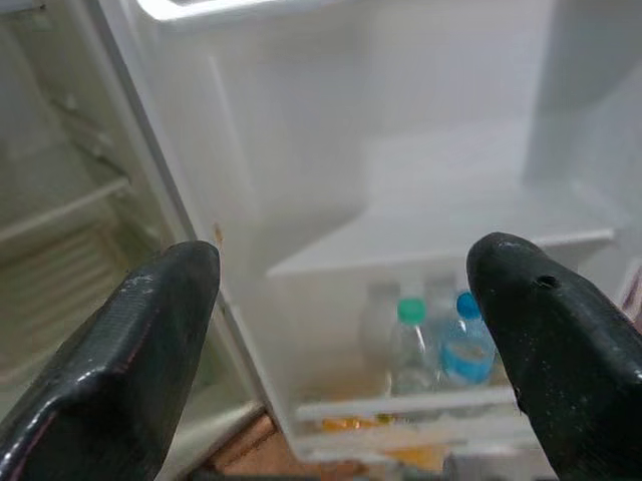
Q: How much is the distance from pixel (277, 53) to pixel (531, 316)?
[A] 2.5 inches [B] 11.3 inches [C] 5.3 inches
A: B
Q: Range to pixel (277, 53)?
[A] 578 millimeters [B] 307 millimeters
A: B
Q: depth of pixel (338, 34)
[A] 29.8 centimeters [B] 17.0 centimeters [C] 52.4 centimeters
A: A
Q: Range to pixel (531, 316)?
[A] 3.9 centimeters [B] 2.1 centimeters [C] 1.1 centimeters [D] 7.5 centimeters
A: D
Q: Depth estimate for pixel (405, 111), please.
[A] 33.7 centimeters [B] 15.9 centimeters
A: A
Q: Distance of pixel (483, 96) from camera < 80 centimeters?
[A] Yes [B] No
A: A
